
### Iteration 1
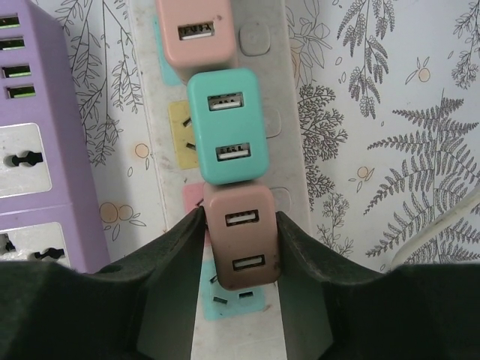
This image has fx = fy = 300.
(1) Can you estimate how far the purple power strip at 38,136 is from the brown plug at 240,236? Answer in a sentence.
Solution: I'd say 111 millimetres.
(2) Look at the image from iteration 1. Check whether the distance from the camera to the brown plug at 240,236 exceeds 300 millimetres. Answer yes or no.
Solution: no
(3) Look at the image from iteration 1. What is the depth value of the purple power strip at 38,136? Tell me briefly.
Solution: Around 141 millimetres.

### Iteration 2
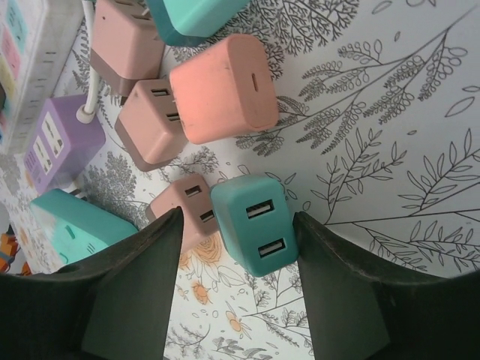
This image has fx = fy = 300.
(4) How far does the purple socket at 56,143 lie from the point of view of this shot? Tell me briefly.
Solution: Estimated at 263 millimetres.
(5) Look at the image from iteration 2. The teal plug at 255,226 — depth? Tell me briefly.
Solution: 132 millimetres or so.
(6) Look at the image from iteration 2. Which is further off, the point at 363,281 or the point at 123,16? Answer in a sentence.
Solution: It would be the point at 123,16.
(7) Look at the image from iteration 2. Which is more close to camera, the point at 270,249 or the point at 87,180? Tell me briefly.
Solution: The point at 270,249.
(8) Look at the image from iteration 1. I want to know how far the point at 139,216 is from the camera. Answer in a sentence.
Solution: The depth is 181 millimetres.
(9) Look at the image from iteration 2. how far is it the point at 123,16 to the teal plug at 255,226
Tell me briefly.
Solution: Roughly 132 millimetres.
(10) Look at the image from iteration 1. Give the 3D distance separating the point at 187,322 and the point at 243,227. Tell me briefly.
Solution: About 39 millimetres apart.
